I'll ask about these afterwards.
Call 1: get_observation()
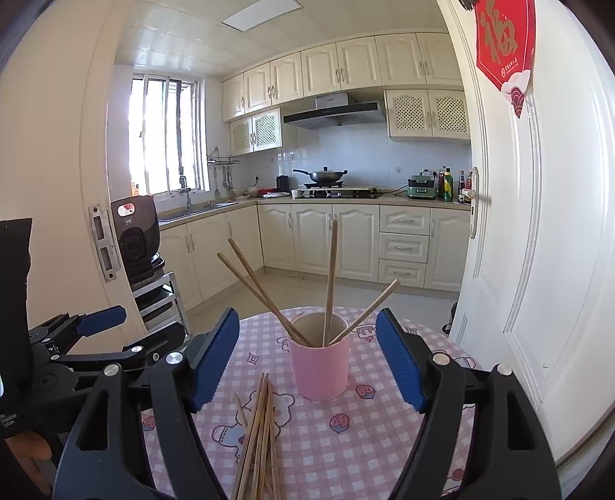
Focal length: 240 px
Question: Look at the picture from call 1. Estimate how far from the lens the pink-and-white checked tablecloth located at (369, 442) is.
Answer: 209 millimetres

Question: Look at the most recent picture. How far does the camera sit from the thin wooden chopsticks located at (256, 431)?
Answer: 228 millimetres

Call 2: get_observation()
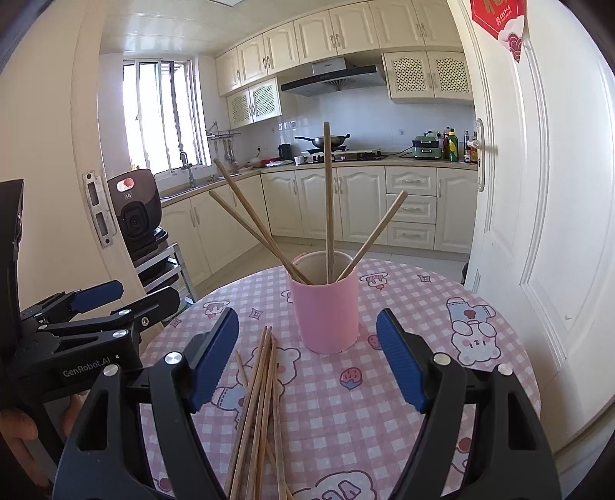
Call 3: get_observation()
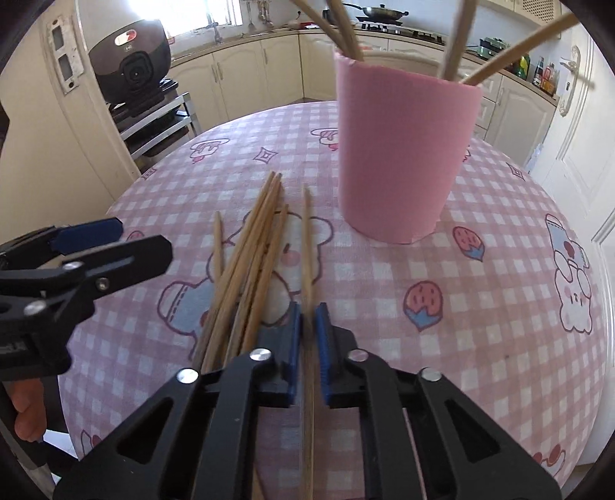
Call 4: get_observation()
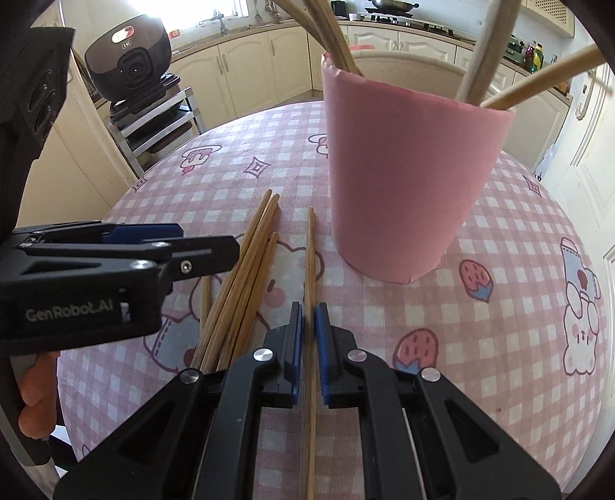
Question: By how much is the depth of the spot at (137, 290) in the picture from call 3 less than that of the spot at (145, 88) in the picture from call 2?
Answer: 1365 millimetres

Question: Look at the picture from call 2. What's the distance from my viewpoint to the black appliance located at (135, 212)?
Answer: 701 millimetres

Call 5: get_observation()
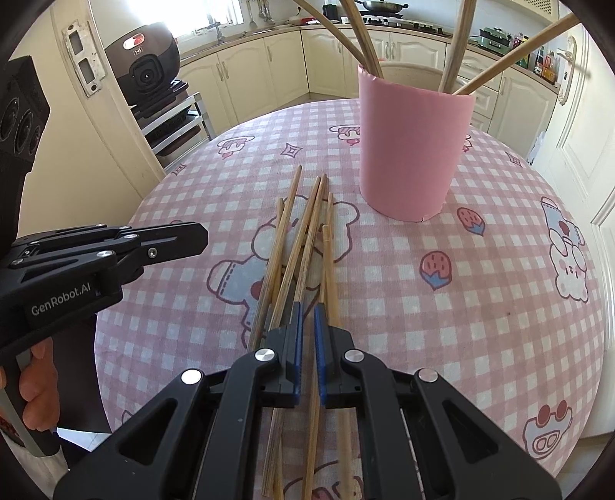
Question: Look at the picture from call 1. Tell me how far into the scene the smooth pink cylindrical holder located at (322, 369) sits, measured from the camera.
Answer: 265 millimetres

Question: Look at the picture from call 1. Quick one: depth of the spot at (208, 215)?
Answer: 1782 millimetres

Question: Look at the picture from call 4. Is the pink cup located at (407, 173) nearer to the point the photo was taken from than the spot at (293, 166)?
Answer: yes

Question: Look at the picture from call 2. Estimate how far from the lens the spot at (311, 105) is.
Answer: 2178 millimetres

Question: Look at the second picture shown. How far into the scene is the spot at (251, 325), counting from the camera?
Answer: 348 millimetres

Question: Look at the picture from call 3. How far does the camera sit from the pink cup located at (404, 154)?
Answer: 97 millimetres

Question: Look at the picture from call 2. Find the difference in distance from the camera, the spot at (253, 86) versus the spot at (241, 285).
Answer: 1609 millimetres

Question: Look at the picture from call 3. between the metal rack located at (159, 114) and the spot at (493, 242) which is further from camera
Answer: the metal rack located at (159, 114)

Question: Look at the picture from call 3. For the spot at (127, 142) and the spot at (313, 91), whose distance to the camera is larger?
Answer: the spot at (313, 91)

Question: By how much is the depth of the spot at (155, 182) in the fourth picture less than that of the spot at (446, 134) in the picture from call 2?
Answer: 1385 millimetres

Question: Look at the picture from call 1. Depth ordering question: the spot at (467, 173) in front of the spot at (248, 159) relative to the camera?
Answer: yes

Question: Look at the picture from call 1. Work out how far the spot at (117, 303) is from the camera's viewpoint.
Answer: 339 millimetres

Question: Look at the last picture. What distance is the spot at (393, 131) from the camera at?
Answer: 122 millimetres

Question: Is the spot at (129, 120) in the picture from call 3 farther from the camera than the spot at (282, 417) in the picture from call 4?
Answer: yes

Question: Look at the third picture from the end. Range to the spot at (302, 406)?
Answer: 98 millimetres

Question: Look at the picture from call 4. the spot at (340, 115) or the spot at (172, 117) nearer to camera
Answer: the spot at (340, 115)

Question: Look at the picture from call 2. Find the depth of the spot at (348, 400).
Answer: 213 millimetres

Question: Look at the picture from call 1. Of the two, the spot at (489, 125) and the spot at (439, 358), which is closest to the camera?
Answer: the spot at (439, 358)

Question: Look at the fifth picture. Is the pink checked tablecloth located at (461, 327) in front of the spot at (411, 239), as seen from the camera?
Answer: yes

